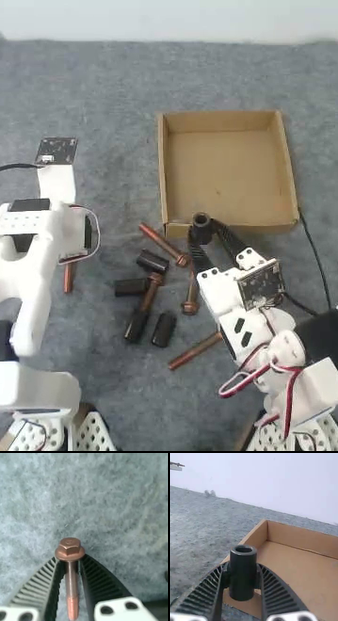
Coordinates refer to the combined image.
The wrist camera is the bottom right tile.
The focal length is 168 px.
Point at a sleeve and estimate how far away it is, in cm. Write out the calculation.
Location: (243, 558)
Edge pixels: (242, 544), (242, 601)
Apparent size = 601 - 544 = 57 px
Real size ~ 4.1 cm
Distance from the camera = focal length * real size / apparent size = 168 * 4.1 / 57 = 12.1 cm
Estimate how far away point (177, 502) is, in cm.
46.5
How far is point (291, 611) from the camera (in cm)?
7.8
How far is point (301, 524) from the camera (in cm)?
41.1
